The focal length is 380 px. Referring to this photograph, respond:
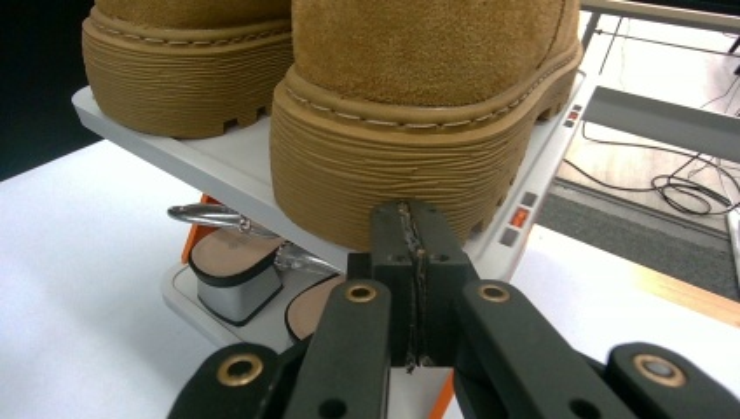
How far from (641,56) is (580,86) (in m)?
1.845

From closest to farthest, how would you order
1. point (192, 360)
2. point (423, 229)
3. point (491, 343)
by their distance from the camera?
point (491, 343), point (423, 229), point (192, 360)

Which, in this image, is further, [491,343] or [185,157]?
[185,157]

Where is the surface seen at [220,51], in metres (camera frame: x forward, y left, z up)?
(0.161, 0.063, 0.067)

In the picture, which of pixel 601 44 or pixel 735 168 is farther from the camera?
pixel 735 168

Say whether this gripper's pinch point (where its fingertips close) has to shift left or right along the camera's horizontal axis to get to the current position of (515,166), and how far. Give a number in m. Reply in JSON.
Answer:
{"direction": "right", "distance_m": 0.040}

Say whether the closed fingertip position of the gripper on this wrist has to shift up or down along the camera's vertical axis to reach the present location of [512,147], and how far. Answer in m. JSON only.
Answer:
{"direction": "up", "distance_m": 0.027}

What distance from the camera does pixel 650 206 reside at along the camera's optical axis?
4.891 ft

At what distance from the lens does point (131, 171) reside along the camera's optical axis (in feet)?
1.439

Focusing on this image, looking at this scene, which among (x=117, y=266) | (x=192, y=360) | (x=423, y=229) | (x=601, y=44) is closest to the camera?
(x=423, y=229)

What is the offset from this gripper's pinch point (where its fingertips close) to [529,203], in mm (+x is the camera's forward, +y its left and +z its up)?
(34, -53, 9)

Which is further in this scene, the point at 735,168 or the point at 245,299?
the point at 735,168

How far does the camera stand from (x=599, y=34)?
1397 mm

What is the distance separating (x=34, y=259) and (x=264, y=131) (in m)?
0.296

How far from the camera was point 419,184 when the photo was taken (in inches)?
3.78

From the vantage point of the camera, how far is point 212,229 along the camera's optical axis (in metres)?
0.330

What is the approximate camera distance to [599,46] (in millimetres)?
1500

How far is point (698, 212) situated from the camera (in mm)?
1477

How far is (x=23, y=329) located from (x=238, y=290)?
170 mm

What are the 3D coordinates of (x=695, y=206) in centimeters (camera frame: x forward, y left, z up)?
(150.2, -130.2, 0.8)

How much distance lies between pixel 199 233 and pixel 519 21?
0.963 feet

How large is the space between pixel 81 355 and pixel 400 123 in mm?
297

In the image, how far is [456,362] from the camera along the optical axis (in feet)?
0.253

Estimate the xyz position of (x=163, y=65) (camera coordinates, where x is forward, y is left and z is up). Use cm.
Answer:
(15.5, 8.5, 5.9)

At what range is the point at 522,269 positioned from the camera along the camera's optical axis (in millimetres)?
352

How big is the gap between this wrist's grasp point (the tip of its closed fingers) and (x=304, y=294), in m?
0.150

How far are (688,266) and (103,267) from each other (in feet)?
5.252
